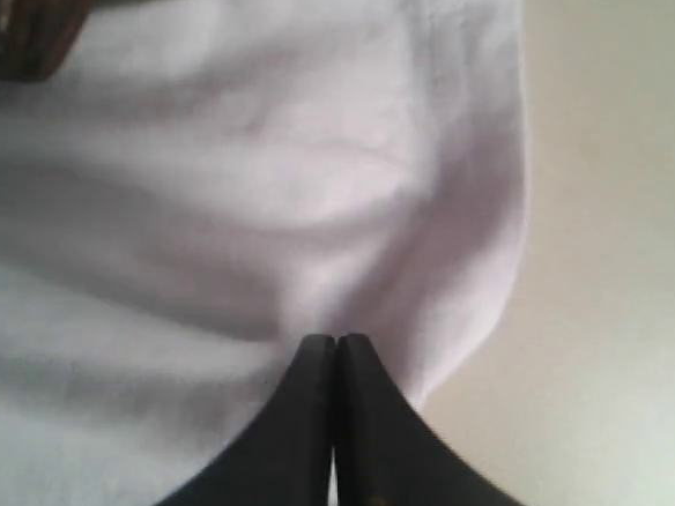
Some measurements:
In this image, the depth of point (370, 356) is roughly 112 millimeters.
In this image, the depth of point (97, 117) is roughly 128 millimeters.
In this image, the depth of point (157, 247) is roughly 134 millimeters.
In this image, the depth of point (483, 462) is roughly 155 millimeters.
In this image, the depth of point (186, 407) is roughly 140 millimeters.
